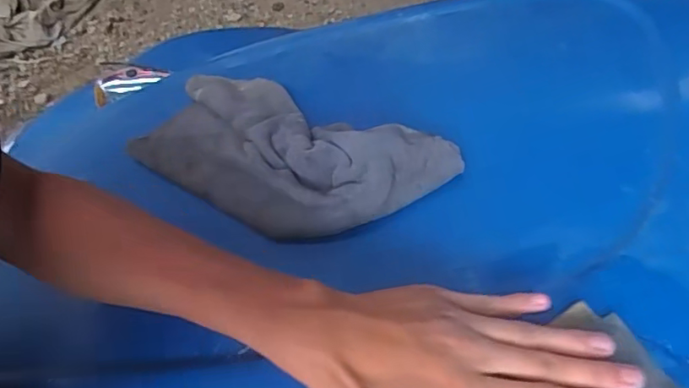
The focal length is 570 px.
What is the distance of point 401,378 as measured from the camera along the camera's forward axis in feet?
1.01

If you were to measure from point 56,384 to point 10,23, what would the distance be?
1.99 meters

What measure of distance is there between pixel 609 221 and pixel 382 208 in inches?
6.18

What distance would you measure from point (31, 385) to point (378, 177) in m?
0.30

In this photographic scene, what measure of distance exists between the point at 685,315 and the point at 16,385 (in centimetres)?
45.5

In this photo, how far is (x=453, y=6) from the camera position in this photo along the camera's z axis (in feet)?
2.13

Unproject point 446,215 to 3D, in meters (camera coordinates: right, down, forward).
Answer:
(0.077, 0.016, 0.433)

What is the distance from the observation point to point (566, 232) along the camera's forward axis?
0.40m

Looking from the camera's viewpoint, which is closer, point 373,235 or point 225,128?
point 373,235

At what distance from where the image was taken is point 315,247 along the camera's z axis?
426mm

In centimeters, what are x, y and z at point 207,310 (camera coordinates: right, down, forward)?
(-8.3, 7.0, 33.7)

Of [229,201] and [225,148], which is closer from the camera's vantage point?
[229,201]

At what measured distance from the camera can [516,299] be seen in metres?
0.35

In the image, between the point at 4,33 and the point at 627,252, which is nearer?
the point at 627,252

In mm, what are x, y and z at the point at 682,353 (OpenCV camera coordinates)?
(192, 91, 330)

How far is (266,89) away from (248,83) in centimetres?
3.1

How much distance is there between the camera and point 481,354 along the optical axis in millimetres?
321

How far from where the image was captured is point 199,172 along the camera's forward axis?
1.630 feet

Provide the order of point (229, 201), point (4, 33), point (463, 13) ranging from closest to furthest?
point (229, 201) < point (463, 13) < point (4, 33)

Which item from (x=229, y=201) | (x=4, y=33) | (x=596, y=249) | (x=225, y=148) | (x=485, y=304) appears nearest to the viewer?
(x=485, y=304)

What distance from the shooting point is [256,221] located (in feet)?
1.47

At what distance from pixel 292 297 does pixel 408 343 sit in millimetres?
70

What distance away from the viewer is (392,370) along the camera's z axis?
30.9cm
